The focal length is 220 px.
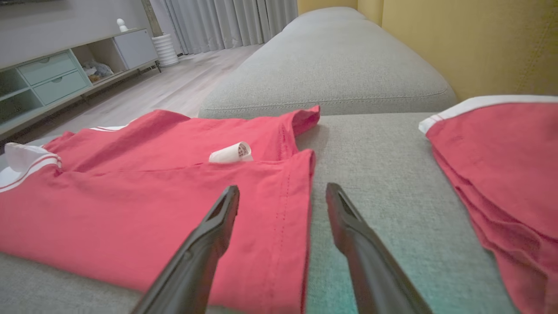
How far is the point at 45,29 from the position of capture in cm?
168.6

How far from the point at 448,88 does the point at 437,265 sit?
42.2cm

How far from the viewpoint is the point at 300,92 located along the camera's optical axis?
43.0 cm

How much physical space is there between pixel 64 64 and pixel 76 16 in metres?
0.747

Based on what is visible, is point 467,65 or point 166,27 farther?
point 166,27

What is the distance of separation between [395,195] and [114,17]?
333.4cm

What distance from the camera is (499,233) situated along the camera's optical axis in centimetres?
10.3

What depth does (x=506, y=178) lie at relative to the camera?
0.382ft

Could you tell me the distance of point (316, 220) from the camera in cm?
13.7

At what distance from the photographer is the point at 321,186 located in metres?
0.160

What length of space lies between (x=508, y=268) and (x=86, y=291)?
0.732 ft

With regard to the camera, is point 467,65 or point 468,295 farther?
point 467,65

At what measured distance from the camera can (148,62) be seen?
2.385 metres

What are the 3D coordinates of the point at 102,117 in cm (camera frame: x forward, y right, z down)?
(163.9, -138.0, -44.2)

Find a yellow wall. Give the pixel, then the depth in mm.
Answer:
(458,39), 419 mm

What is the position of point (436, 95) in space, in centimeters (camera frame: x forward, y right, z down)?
(37.8, 28.1, -14.2)

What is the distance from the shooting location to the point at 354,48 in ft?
1.900

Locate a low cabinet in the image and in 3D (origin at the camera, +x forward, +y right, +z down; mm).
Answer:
(52, 74), at (1522, -1697, -752)

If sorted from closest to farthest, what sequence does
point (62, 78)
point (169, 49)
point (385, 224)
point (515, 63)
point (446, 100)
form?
point (385, 224) < point (515, 63) < point (446, 100) < point (62, 78) < point (169, 49)
